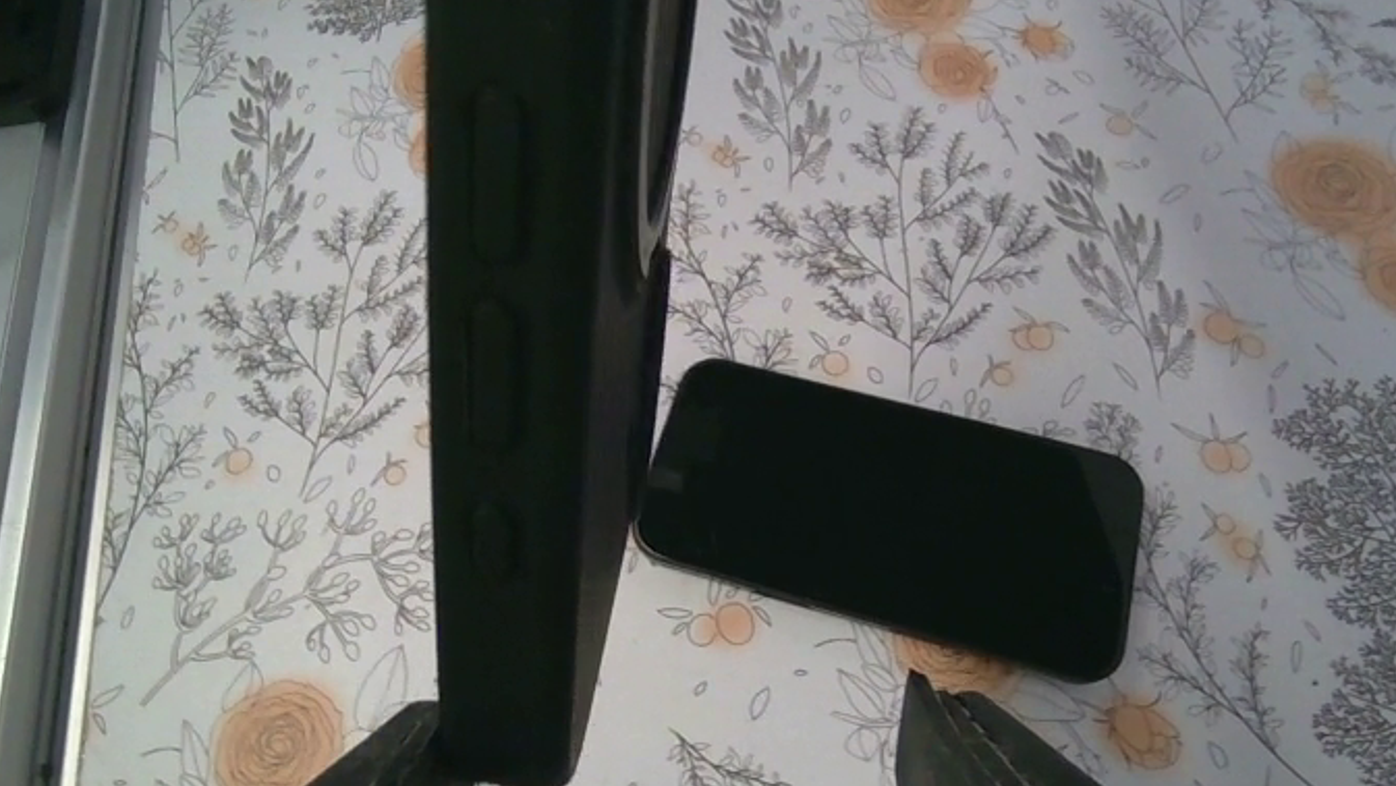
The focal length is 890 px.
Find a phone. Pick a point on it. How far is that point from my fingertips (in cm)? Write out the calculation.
Where the fingertips would meet: pixel (704, 750), depth ~ 9.5 cm
Phone: pixel (905, 517), depth ~ 27.1 cm
Ahead = object depth - fingertip depth = 27.1 - 9.5 = 17.6 cm
Right of the fingertips ~ 6.5 cm
Down from the fingertips ~ -0.8 cm
Distance = sqrt(ahead**2 + right**2 + down**2) = sqrt(17.6**2 + 6.5**2 + (-0.8)**2) = 18.8 cm
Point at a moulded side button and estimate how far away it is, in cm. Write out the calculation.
Pixel: (496, 160)
Opposite edges: (496, 88), (496, 262)
Apparent span = 262 - 88 = 174 px
Actual span ~ 1.2 cm
Depth = focal length * actual span / apparent span = 890 * 1.2 / 174 = 6.1 cm
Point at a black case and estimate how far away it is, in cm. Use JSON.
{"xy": [563, 5], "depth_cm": 5.8}
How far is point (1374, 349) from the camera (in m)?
0.291
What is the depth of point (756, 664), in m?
0.264
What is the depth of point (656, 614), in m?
0.272
